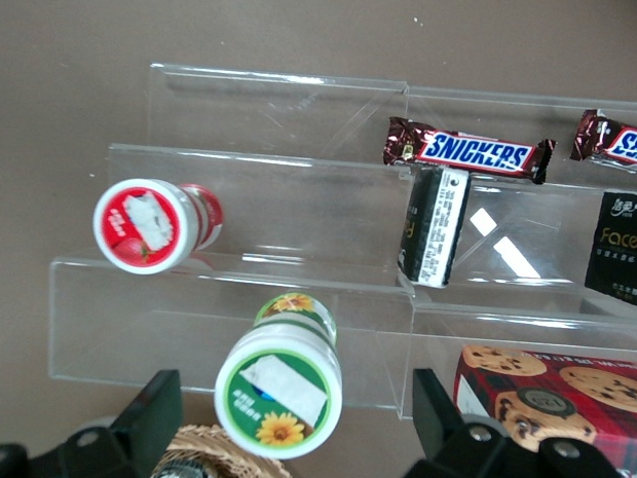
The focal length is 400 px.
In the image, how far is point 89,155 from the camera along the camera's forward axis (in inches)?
15.38

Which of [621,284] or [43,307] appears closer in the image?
[621,284]

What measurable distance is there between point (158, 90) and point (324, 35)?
0.168 metres

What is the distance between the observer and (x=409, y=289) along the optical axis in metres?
0.255

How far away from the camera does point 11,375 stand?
0.417 m

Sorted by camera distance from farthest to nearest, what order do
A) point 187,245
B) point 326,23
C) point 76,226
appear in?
point 76,226
point 326,23
point 187,245

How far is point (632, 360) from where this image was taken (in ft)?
0.788

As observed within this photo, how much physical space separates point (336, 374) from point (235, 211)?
0.257 metres

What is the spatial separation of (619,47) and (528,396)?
360 millimetres

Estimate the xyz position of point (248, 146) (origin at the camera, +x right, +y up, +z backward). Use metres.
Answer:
(-0.068, 0.090, -0.385)

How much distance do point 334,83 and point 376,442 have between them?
0.367 meters

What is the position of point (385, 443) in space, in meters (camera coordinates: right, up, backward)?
(0.071, -0.215, -0.413)

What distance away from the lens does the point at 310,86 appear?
0.377 meters

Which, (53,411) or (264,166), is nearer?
(264,166)

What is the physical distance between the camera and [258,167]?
1.269ft

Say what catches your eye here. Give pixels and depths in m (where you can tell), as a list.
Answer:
- clear glossy acrylic stand (298, 258)
- green gum (278, 391): 0.164 m

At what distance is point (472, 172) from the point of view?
33.4 centimetres

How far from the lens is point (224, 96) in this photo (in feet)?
1.249
